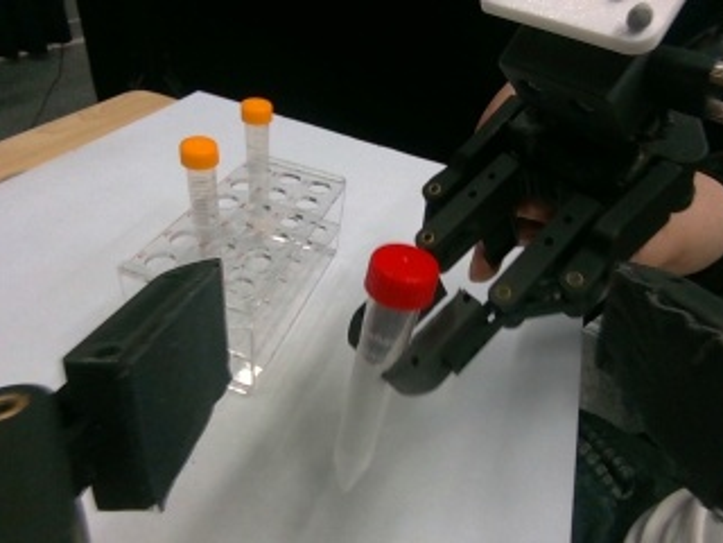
1. Could you check if the spot at column 579, row 32 is closer to the camera than 10 inches?
yes
2. Could you check if the spot at column 247, row 440 is closer to the camera than 5 inches?
no
3. Could you check if the spot at column 421, row 367 is closer to the camera than 10 inches?
yes
4. Could you check if the spot at column 23, row 75 is closer to the camera than 150 inches?
yes
5. Could you check if the spot at column 326, row 496 is closer to the camera than 4 inches?
no
6. Could you check if the spot at column 269, row 111 is closer to the camera than 30 inches?
yes
7. How far does the spot at column 579, row 32 sit from the spot at column 421, row 367 (inches)?
4.3
